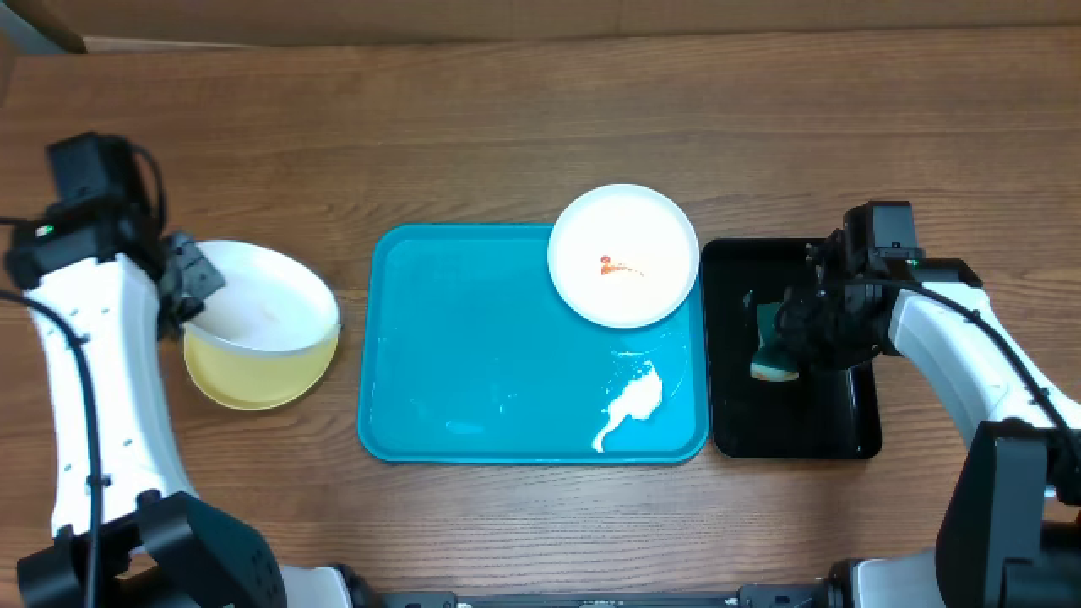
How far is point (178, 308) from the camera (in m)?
0.666
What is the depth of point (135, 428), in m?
0.434
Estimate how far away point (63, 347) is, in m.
0.462
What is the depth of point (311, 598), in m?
0.614
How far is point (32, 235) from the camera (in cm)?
50.2
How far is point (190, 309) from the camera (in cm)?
68.1
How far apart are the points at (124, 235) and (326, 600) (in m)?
0.338
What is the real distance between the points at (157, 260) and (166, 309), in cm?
11.6
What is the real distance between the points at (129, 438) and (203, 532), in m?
0.072
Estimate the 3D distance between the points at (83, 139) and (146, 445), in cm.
27.0
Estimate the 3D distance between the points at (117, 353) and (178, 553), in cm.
13.0
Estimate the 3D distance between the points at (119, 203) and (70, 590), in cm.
25.0
